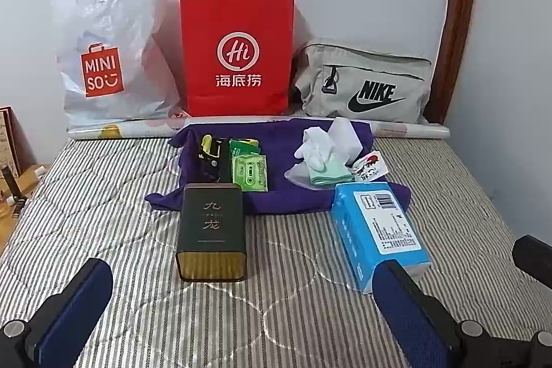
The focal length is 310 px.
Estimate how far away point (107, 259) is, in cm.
39.0
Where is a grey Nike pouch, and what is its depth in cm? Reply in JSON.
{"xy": [365, 84], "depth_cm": 63.6}
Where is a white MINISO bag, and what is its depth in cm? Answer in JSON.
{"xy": [110, 57], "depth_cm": 53.1}
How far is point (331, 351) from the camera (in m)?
0.301
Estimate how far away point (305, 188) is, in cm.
50.2
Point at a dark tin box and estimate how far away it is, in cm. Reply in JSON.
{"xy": [211, 231], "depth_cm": 35.8}
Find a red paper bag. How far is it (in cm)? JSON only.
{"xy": [238, 57], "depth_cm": 61.5}
